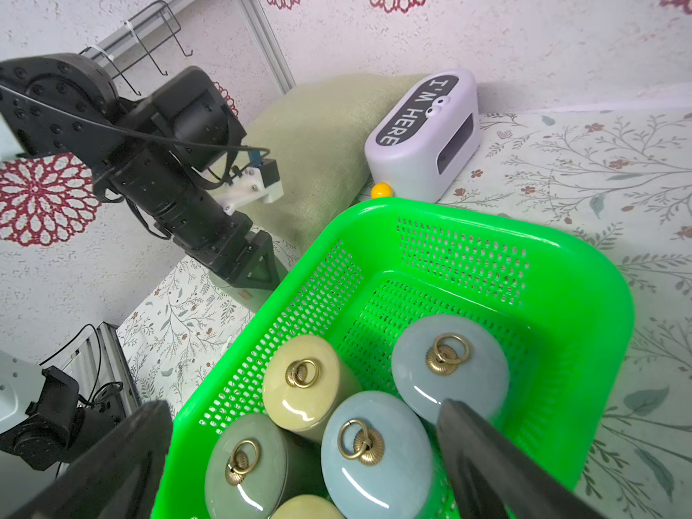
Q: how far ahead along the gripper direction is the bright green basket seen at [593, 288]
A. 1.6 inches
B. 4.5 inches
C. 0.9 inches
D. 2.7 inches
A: B
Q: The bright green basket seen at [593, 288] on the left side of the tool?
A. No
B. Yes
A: A
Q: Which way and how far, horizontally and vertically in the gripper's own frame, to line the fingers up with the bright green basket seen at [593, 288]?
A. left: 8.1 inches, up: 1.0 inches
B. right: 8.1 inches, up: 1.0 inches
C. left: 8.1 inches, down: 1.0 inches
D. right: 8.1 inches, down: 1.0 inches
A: D
